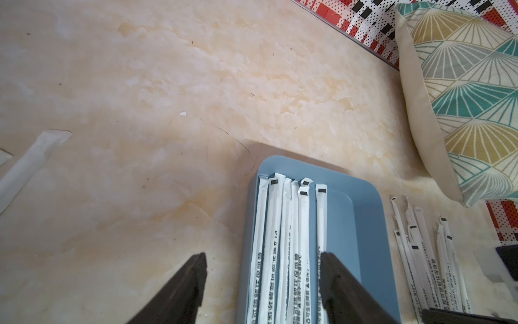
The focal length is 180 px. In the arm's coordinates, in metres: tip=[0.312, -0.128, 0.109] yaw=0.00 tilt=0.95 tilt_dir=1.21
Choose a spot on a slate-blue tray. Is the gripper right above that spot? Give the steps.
Slate-blue tray: at (357, 226)
Going straight down, the gripper lands at: (217, 252)
Offset right in the image ≈ 0.196 m
Offset up in the image ≈ 0.028 m
Image right, in the arm's axes = (cos(yaw), sin(yaw)) = (cos(0.00), sin(0.00)) = (1.000, 0.000)
Image up, in the arm's axes = (-sin(yaw), cos(yaw)) = (0.000, 1.000)
Move = offset right × image right + offset up × image up = 0.196 × (1.000, 0.000) + 0.028 × (0.000, 1.000) = (0.196, 0.028) m
Goal = tip + move = (0.312, -0.128) + (0.196, 0.028) = (0.508, -0.100) m
Distance to move = √(0.196² + 0.028²) = 0.198 m
Lined up (within 0.02 m)? 0.198 ≥ 0.02, so no
